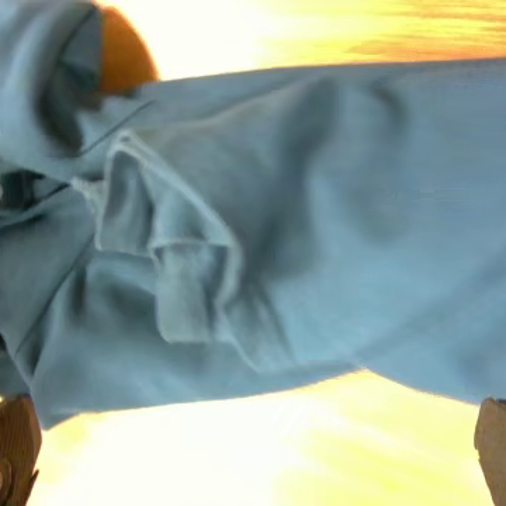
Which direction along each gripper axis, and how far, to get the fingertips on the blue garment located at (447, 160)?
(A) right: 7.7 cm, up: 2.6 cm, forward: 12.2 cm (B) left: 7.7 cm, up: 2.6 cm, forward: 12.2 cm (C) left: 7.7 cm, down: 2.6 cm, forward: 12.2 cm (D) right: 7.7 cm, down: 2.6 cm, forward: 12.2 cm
(A)

